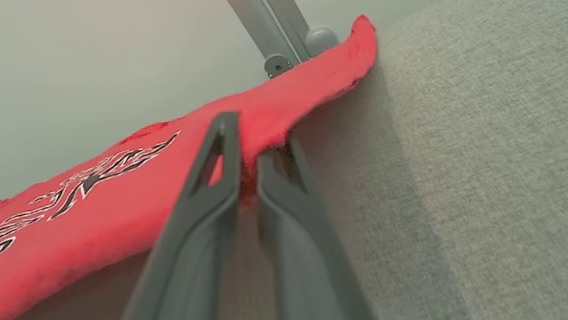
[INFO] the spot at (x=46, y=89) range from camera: 25.0 inches
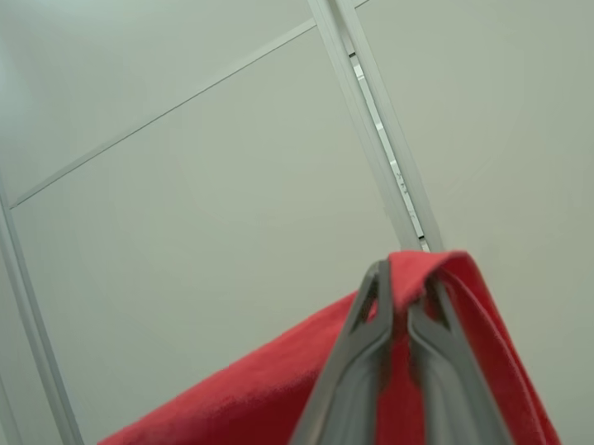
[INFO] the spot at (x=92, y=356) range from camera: 42.5 inches
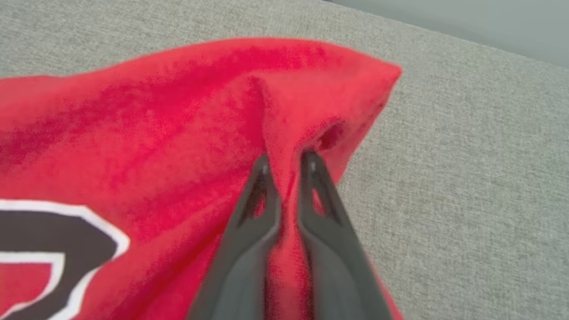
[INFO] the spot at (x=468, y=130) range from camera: 8.8 inches
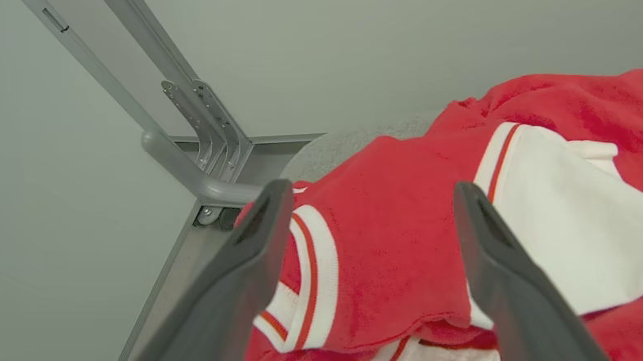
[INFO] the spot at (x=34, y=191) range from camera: 20.4 inches
